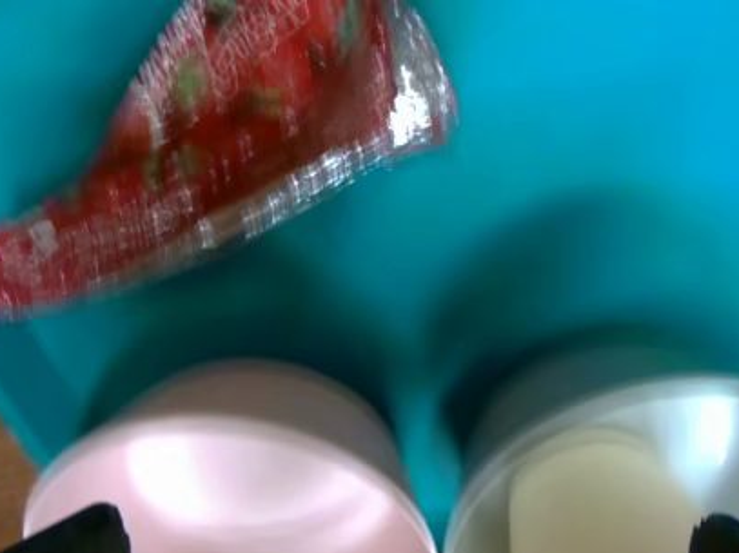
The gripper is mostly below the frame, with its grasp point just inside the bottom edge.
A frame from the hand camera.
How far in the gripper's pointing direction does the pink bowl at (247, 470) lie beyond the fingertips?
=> Around 92 mm forward.
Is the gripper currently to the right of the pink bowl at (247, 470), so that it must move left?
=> Yes
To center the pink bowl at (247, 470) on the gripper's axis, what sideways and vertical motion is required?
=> Move the gripper 57 mm left and 63 mm down.
